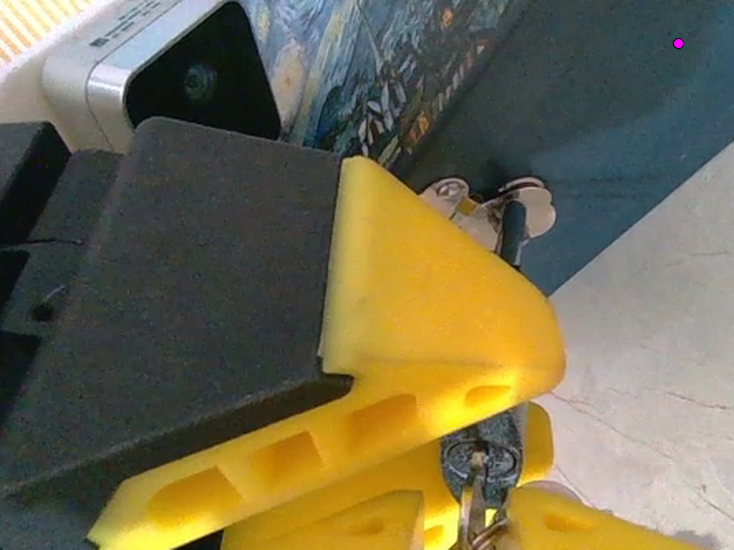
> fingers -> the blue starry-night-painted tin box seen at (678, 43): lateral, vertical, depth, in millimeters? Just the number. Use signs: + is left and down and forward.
-37, -59, 51
